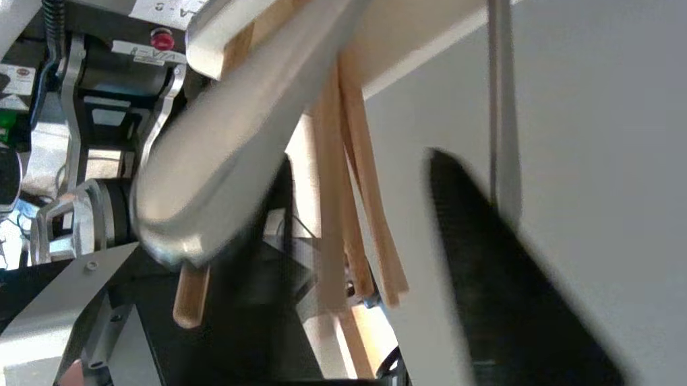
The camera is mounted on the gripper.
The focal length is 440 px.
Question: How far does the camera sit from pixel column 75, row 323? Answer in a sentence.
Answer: In camera coordinates, pixel column 75, row 323 has a depth of 33.2 centimetres.

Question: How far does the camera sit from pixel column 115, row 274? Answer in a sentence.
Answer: In camera coordinates, pixel column 115, row 274 has a depth of 36.3 centimetres.

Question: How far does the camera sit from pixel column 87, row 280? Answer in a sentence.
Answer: In camera coordinates, pixel column 87, row 280 has a depth of 34.7 centimetres.

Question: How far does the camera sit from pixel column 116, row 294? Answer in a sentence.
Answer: In camera coordinates, pixel column 116, row 294 has a depth of 36.0 centimetres.

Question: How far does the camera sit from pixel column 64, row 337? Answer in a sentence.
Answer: In camera coordinates, pixel column 64, row 337 has a depth of 33.4 centimetres.

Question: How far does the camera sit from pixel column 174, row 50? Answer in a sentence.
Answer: In camera coordinates, pixel column 174, row 50 has a depth of 54.5 centimetres.

